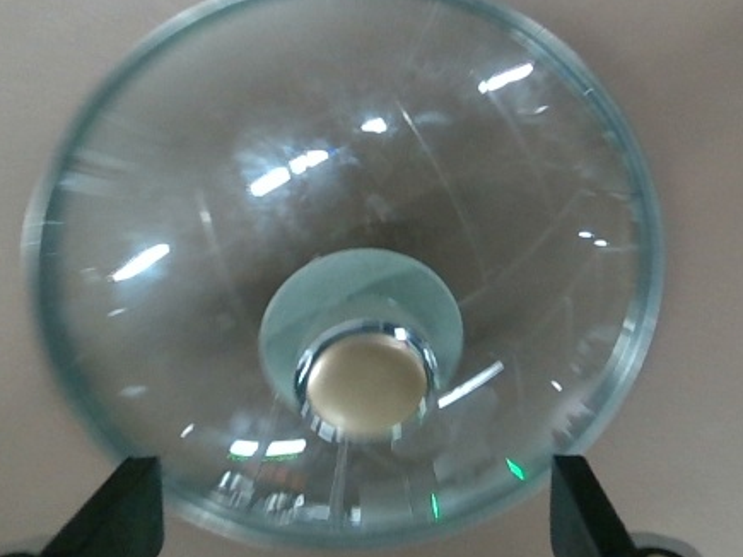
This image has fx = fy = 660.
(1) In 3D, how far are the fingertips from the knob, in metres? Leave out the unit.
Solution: 0.054
